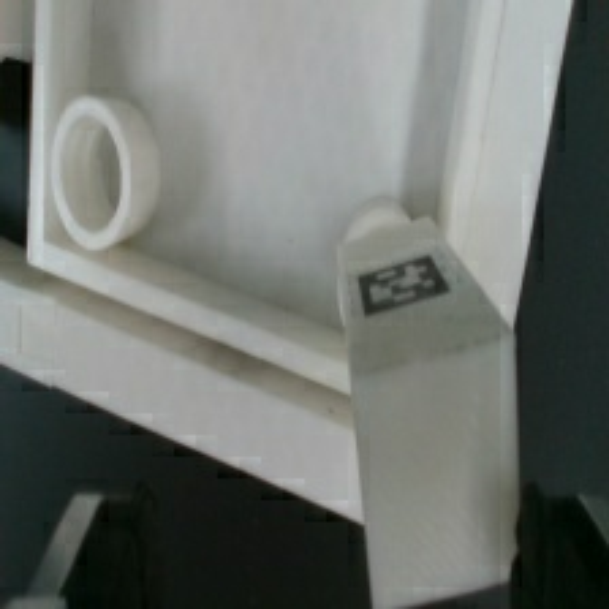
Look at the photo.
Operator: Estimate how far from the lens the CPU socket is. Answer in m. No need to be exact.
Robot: This photo doesn't show any CPU socket.
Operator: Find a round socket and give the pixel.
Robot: x=104, y=169
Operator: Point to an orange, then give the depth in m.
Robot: No orange in view, so I can't say.
